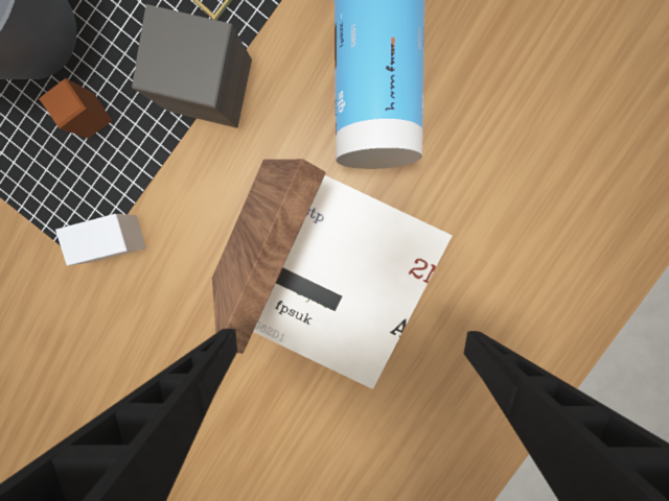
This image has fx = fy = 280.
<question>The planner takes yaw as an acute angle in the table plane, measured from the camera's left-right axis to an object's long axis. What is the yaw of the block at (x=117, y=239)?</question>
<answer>14 deg</answer>
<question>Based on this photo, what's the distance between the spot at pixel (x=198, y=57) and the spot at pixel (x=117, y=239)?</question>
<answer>133 millimeters</answer>
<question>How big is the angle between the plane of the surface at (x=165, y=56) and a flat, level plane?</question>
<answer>0 deg</answer>
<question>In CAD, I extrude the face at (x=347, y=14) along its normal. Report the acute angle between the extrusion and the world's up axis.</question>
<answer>46 deg</answer>
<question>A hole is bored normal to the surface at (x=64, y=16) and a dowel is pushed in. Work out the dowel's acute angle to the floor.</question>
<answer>26 deg</answer>
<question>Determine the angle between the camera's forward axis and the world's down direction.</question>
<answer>5 deg</answer>
